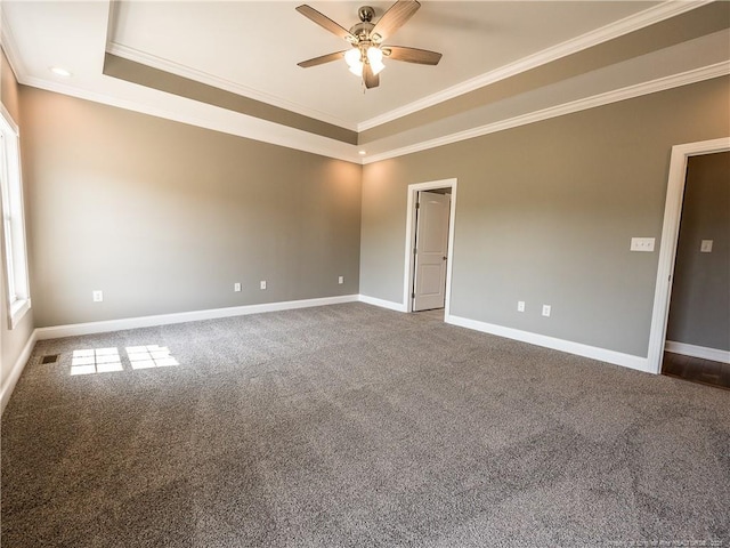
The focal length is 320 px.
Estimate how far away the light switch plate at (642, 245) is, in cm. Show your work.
Endpoints: (630, 244), (654, 244)
True size: about 23.6 cm
Size in pixels = 654 - 630 = 24 px
Depth = focal length * true size / size in pixels = 320 * 23.6 / 24 = 314.7 cm
